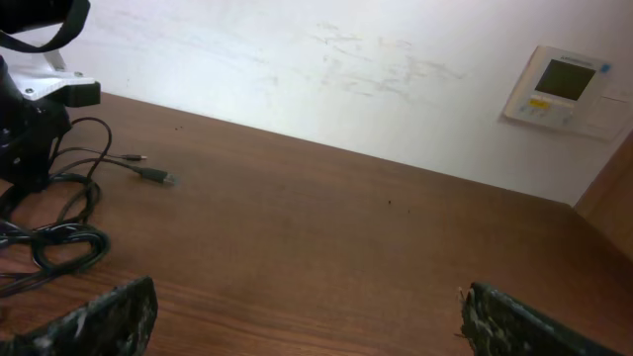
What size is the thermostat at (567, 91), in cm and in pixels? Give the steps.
Actual span ≈ 14.9 cm
Edge pixels: (519, 79), (599, 100)
Span in the image = √((599 − 519)² + (100 − 79)²) = 83 px
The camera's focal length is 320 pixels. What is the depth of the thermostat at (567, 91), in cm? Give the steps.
Distance = focal length × actual span ÷ span in the image = 320 × 14.9 ÷ 83 = 57.4 cm
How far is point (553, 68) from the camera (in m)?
0.530
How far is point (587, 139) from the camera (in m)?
0.597
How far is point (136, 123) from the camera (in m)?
0.526
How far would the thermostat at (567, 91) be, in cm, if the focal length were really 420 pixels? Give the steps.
Distance = focal length × actual span ÷ span in the image = 420 × 14.9 ÷ 83 = 75.4 cm
